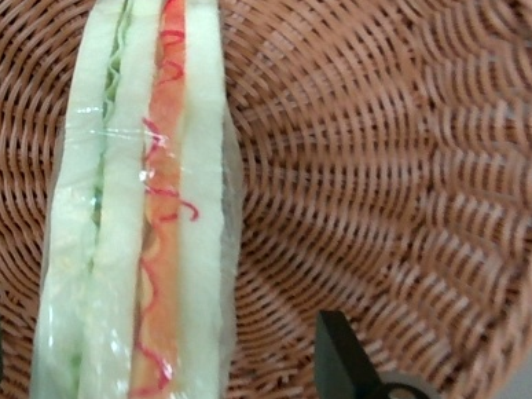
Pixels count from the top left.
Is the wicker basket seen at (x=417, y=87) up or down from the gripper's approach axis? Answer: up
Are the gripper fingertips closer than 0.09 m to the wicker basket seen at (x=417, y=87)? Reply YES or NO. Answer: NO
